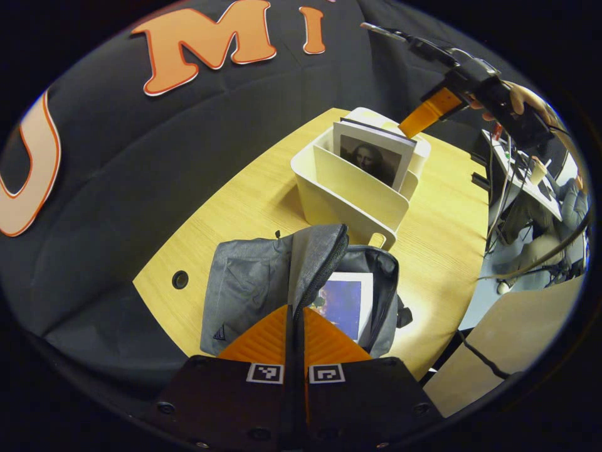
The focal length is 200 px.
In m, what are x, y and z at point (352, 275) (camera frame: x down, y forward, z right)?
(0.108, 0.364, 0.100)

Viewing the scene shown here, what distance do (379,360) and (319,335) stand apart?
0.044 metres

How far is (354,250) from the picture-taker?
375 millimetres

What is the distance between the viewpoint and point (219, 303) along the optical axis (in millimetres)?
364

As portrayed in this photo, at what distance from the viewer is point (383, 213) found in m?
0.439

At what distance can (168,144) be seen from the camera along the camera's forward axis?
13.11 inches

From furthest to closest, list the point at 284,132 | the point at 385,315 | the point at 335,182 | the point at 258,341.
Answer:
the point at 284,132 → the point at 335,182 → the point at 385,315 → the point at 258,341

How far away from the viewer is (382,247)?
37.3cm

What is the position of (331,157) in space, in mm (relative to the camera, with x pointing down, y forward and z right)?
(-165, 404, 66)

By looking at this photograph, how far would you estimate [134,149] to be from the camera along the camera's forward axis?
0.266 meters

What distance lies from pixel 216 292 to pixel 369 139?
47.3cm

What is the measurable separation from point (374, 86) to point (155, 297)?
1323mm

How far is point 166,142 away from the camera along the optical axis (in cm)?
32.5

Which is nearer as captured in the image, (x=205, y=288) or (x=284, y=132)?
(x=205, y=288)

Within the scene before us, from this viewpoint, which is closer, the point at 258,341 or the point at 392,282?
the point at 258,341

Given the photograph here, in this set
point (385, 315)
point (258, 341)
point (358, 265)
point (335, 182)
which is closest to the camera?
point (258, 341)

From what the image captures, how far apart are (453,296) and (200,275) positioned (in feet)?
2.049

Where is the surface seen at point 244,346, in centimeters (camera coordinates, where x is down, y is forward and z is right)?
(7.4, 8.7, -3.0)

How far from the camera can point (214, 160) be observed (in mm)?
489

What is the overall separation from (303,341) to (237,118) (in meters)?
0.562

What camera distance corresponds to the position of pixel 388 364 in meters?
0.064

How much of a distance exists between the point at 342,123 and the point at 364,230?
0.798 ft
